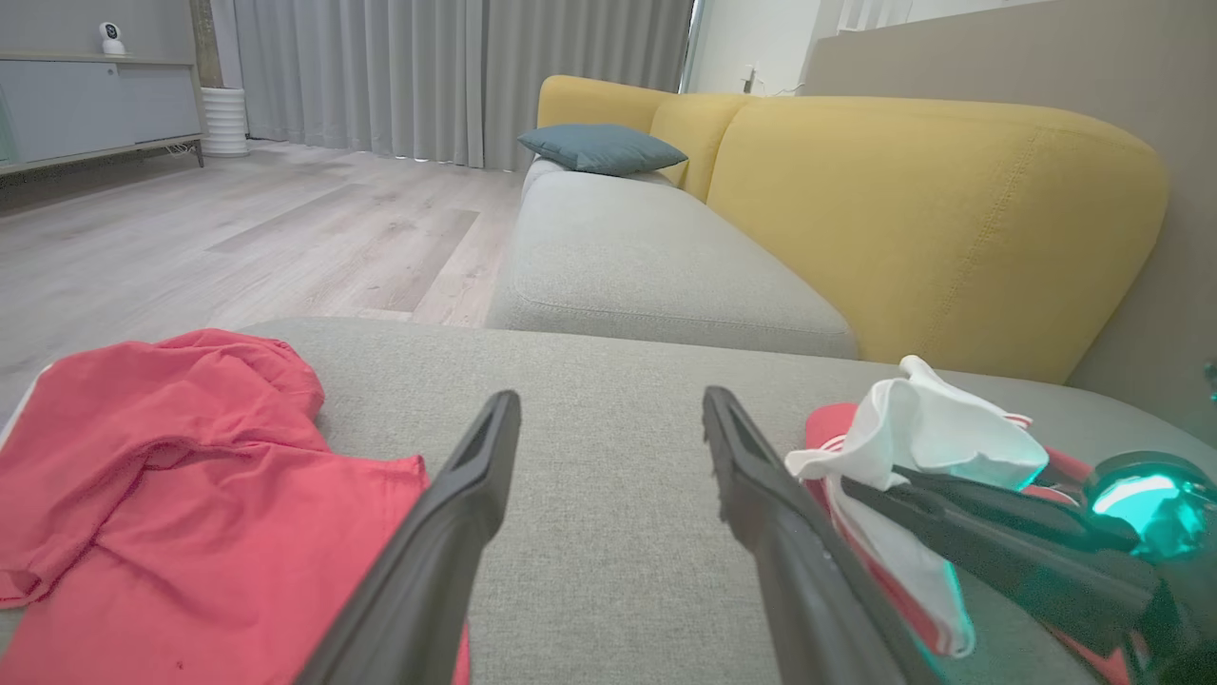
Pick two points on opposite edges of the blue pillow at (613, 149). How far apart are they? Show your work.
Physical size ≈ 57.5 cm
Edge pixels: (527, 148), (680, 151)
Size in the image = sqrt((680 - 527)^2 + (151 - 148)^2) = 153 px
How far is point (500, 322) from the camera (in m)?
0.644
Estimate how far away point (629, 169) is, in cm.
164.6
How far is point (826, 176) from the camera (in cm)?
90.0
